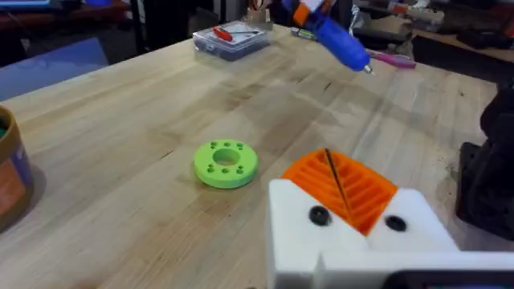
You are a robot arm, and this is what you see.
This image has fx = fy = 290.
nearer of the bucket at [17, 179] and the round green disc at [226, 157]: bucket
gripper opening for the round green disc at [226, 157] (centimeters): 8.6
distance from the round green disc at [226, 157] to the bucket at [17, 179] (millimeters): 240
